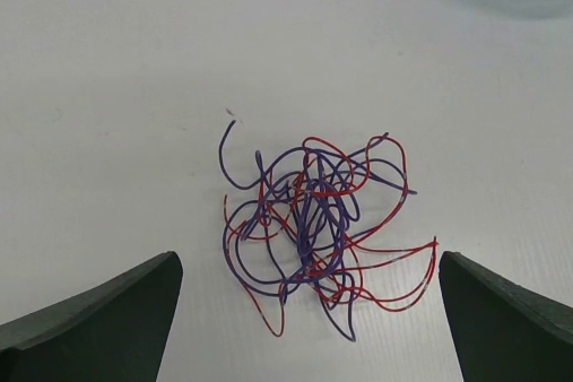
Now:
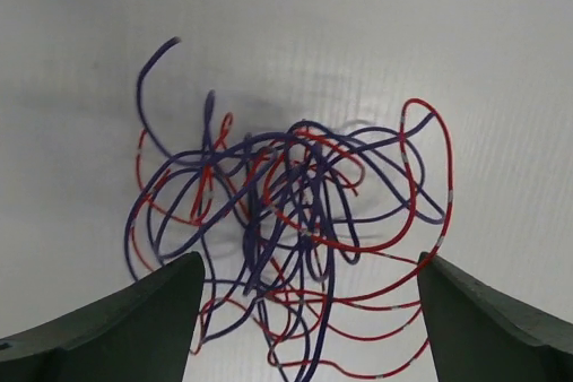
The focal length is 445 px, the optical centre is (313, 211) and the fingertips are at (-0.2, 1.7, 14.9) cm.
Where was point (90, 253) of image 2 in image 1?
[203, 276]
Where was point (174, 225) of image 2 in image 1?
[250, 243]
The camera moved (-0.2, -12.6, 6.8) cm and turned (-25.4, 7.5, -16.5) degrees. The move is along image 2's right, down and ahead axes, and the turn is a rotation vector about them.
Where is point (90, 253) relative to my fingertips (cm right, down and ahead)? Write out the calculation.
In image 1: (203, 276)
Lens distortion: small
With the camera's turn undone = (203, 276) rotated by (25.4, -7.5, 16.5) degrees = (146, 27)
Shift in y = 27 - 253 = -226 px
Pixels from centre = 27 - 211 = -184 px
Depth = (focal length · move down - pixels from centre · move ahead) / shift = (445 · (-12.6) - (-184) · 6.8) / (-226) = (-5607 - (-1251.2)) / (-226) = -4355.8 / (-226) = 19.3 cm
Right of the camera = (x - centre x) · depth / focal length = (90 - 313) · 19.3 / 445 = -9.7 cm
Down from the camera = (y - centre y) · depth / focal length = (253 - 211) · 19.3 / 445 = 1.8 cm
From the fingertips = (right, down, depth) - fingertips = (-9.7, 1.8, 19.3) - (-0.2, 1.7, 14.9) = (-9.5, 0.1, 4.4) cm
Between the fingers? no
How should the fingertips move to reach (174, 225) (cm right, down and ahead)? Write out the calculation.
In image 1: (250, 243)
Lens distortion: small
With the camera's turn undone = (250, 243) rotated by (25.4, -7.5, 16.5) degrees = (205, 7)
Shift in y = 7 - 225 = -218 px
Pixels from centre = 7 - 211 = -204 px
Depth = (focal length · move down - pixels from centre · move ahead) / shift = (445 · (-12.6) - (-204) · 6.8) / (-218) = (-5607 - (-1387.2)) / (-218) = -4219.8 / (-218) = 19.4 cm
Right of the camera = (x - centre x) · depth / focal length = (174 - 313) · 19.4 / 445 = -6.1 cm
Down from the camera = (y - centre y) · depth / focal length = (225 - 211) · 19.4 / 445 = 0.6 cm
From the fingertips = (right, down, depth) - fingertips = (-6.1, 0.6, 19.4) - (-0.2, 1.7, 14.9) = (-5.9, -1.1, 4.5) cm
Between the fingers? no
